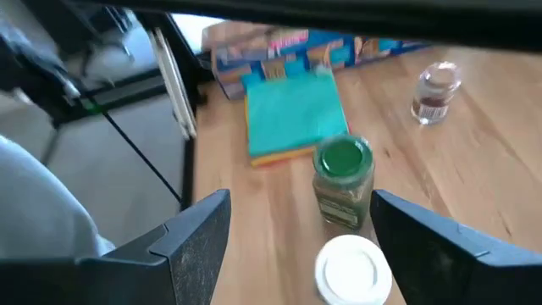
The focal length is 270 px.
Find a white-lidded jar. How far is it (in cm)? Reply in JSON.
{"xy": [351, 268], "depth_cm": 16.4}
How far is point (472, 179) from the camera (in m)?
0.278
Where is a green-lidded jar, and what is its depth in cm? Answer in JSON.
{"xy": [343, 180], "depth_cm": 19.7}
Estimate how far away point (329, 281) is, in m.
0.161
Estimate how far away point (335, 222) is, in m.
0.279
